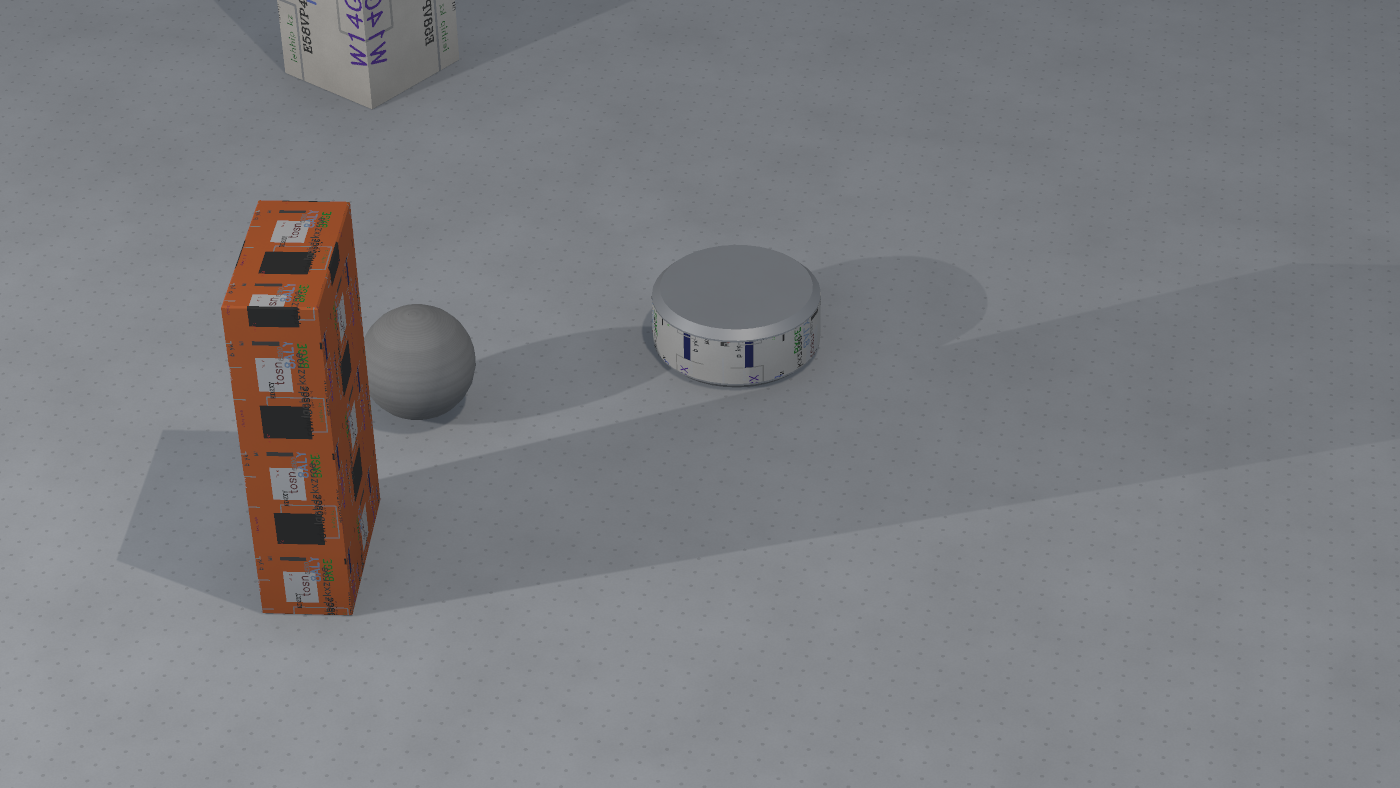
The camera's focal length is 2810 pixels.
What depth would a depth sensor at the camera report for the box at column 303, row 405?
I'd estimate 119 cm.
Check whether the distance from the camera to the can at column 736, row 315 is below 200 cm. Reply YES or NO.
YES
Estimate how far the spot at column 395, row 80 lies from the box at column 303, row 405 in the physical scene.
Close to 48 cm.
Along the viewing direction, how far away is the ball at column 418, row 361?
135 cm from the camera.
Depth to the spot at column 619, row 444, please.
136 cm, roughly.
